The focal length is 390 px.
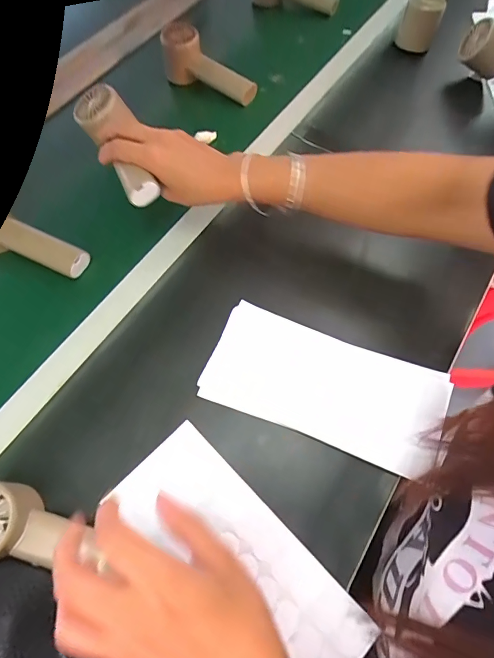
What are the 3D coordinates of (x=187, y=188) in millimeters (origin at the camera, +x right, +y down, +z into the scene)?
(-60, -143, 396)

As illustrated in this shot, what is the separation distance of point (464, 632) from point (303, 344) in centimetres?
25.1

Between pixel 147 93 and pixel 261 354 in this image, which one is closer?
pixel 261 354

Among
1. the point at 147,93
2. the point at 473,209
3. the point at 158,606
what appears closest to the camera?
the point at 158,606

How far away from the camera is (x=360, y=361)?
39.0 centimetres

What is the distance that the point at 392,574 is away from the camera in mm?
291

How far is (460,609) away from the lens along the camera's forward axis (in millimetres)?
206

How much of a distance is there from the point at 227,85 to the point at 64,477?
540 mm

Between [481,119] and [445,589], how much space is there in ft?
2.080

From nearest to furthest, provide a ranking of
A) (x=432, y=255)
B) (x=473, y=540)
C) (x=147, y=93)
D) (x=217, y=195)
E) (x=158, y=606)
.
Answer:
(x=158, y=606), (x=473, y=540), (x=217, y=195), (x=432, y=255), (x=147, y=93)

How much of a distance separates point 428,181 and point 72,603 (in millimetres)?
382

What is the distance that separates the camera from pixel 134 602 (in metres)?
0.202

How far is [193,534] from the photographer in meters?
0.245

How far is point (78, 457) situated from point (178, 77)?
0.551 meters

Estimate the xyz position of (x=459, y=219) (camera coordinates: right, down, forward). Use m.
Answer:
(0.181, -0.093, 0.331)

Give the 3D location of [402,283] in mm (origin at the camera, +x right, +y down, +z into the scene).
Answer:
(179, -53, 447)

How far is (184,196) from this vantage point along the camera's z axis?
1.338 ft

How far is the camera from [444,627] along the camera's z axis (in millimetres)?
204

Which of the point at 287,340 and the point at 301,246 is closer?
the point at 287,340

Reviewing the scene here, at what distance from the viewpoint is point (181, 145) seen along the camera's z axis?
383 millimetres

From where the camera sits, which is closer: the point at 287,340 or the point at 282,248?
the point at 287,340

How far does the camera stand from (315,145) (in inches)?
20.56

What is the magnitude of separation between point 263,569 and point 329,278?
315 mm
